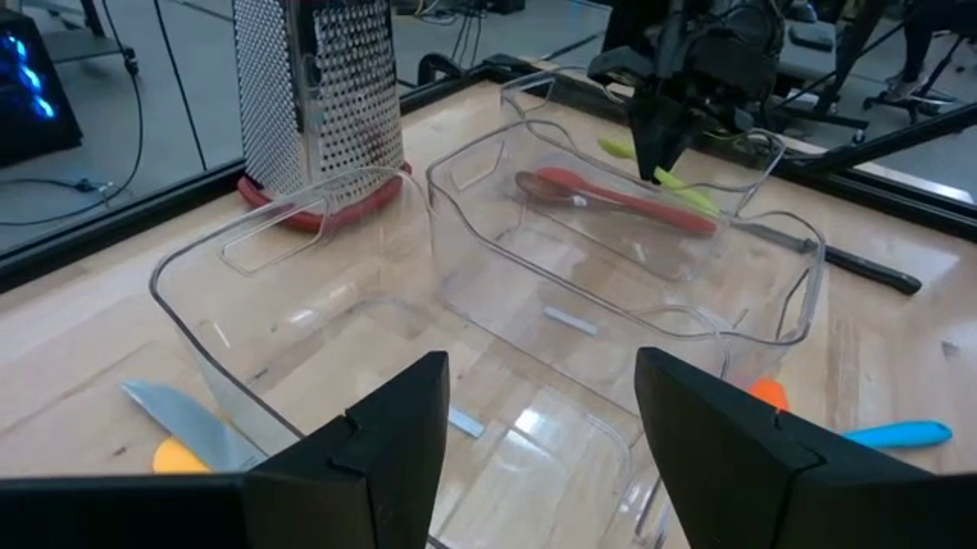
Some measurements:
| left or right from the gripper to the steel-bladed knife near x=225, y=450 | left |
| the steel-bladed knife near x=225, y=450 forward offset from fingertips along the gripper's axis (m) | 0.135 |
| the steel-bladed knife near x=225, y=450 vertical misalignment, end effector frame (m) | down: 0.134 |
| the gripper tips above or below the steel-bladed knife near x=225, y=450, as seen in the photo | above |
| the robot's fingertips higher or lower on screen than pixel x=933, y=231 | lower |
